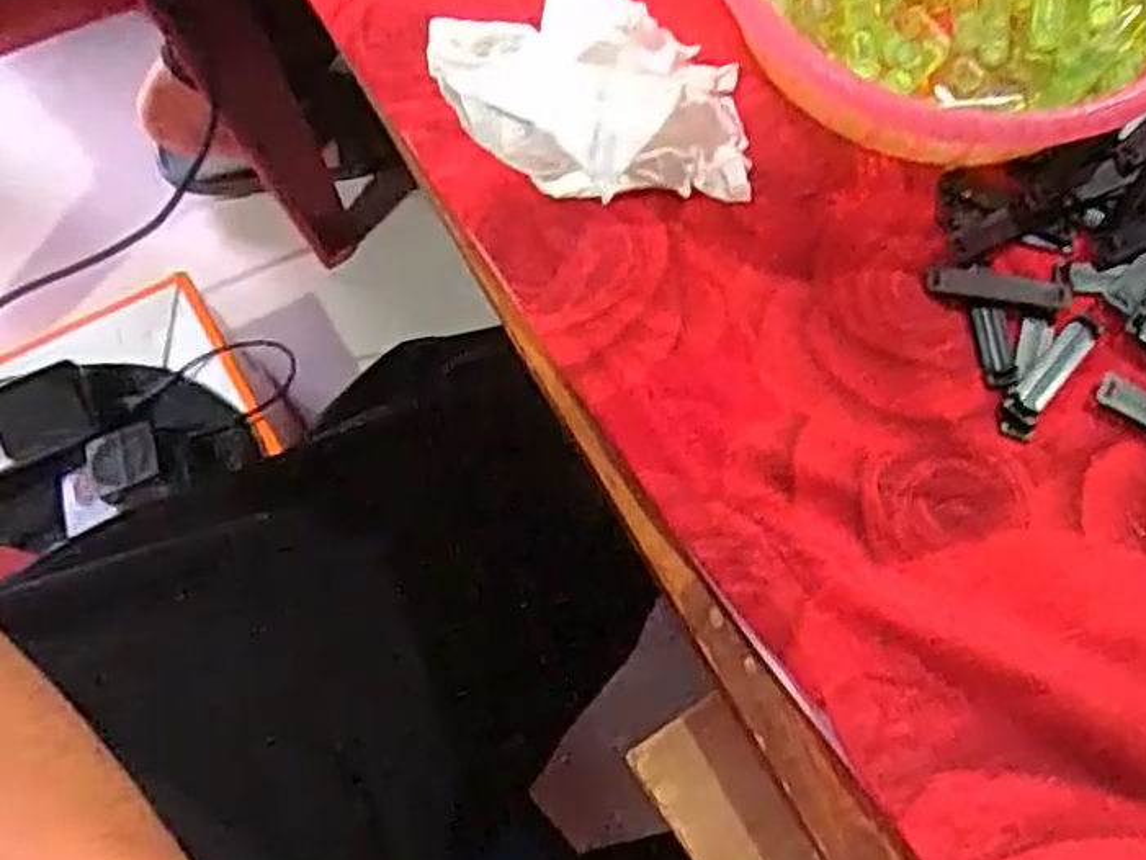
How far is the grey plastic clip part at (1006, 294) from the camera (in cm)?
33.7
